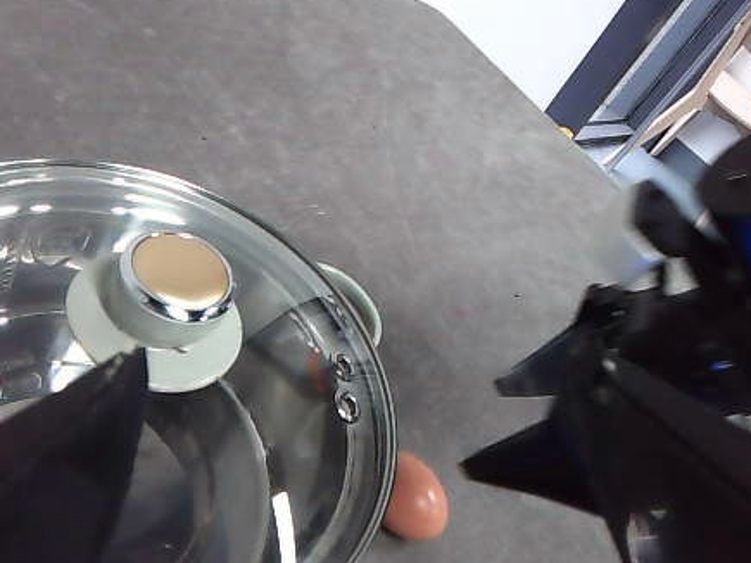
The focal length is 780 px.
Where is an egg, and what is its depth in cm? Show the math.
Pixel: (416, 515)
Endpoints: (411, 540), (427, 466)
Size in pixels = √((427 - 411)² + (540 - 466)²) = 76 px
Actual size ≈ 4.5 cm
Depth = focal length × actual size / size in pixels = 780 × 4.5 / 76 = 46.2 cm
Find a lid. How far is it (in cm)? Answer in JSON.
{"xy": [6, 277], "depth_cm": 37.6}
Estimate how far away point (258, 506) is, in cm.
39.3
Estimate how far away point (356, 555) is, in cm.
31.2
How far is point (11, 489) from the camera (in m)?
0.088
